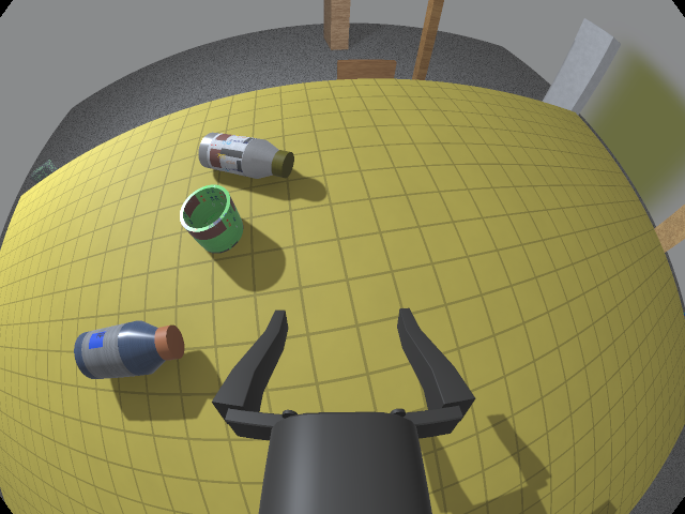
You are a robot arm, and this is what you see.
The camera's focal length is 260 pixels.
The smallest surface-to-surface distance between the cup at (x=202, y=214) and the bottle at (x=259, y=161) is 40 millimeters.
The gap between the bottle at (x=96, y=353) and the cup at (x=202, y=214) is 82 millimeters.
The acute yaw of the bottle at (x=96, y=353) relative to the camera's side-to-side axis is 16°.
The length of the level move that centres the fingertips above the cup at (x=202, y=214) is 166 millimeters.
